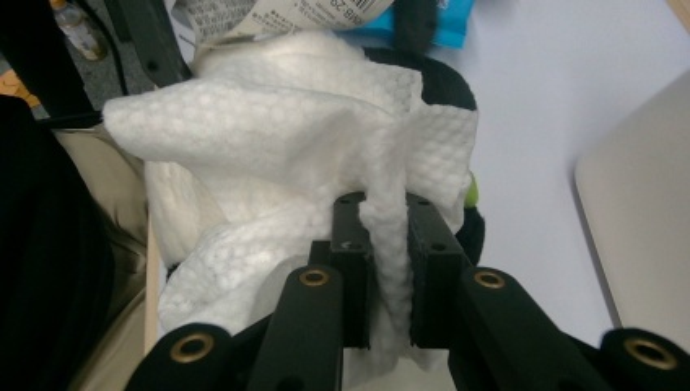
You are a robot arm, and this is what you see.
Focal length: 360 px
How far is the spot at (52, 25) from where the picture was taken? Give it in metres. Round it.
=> 0.41 metres
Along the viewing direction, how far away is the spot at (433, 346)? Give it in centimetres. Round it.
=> 8 centimetres
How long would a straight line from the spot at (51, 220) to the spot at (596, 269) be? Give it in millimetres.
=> 410 millimetres
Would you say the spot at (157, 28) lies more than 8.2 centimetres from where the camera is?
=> Yes
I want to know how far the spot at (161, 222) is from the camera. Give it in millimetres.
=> 127 millimetres
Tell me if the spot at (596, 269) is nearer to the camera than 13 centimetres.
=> No
